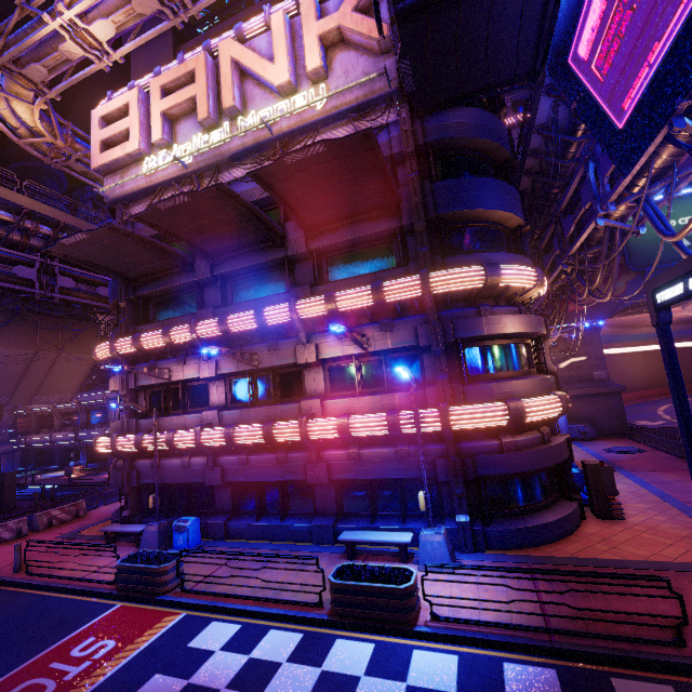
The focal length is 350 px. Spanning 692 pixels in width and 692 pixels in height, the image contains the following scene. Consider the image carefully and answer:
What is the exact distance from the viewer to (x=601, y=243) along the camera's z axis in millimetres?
15297

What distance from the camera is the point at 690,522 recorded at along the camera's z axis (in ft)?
38.4

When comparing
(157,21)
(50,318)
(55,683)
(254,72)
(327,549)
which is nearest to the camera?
(55,683)

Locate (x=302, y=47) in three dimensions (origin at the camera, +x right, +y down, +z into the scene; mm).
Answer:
(-1833, -12515, 14484)

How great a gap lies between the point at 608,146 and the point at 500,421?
337 inches

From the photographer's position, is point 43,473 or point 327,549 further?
point 43,473

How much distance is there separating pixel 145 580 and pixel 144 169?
57.7 feet

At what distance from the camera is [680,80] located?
22.8ft

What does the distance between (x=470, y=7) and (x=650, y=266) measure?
92.1 feet

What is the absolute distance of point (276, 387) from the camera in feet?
49.5

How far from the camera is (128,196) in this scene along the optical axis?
1762cm

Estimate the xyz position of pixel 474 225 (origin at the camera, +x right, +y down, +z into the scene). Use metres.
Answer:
(4.97, -4.68, 13.42)

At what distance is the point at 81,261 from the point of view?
15359 mm

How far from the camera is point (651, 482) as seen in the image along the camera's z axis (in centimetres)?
1602

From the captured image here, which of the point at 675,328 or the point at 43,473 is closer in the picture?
the point at 43,473

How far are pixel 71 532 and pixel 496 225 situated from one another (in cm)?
2501

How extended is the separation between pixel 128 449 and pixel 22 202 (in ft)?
54.2

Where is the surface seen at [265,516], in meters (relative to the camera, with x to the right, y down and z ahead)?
(-3.42, 7.23, 14.70)

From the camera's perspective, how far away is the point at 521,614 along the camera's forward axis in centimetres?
809

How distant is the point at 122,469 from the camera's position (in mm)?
17141

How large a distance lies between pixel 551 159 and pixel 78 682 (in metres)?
22.5

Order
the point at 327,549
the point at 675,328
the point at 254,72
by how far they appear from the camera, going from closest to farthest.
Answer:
the point at 327,549 → the point at 254,72 → the point at 675,328

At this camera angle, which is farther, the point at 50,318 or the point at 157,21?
the point at 50,318
